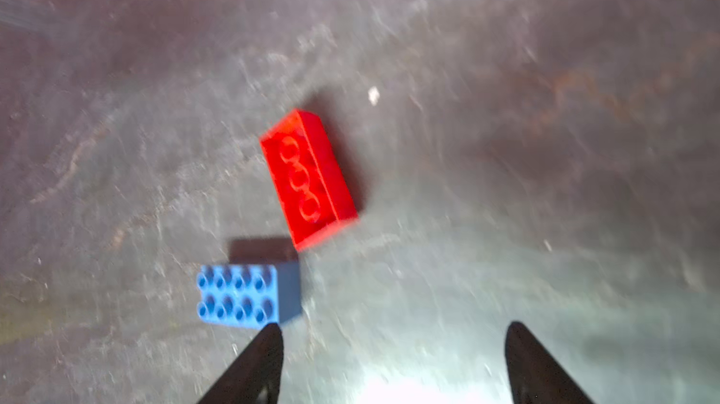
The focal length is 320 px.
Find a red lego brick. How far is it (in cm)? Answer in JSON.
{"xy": [314, 195], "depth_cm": 16.9}
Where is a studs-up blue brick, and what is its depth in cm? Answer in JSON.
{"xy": [250, 294], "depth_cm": 18.7}
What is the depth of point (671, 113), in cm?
12.4
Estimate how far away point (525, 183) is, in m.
0.145
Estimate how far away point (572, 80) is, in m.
0.139
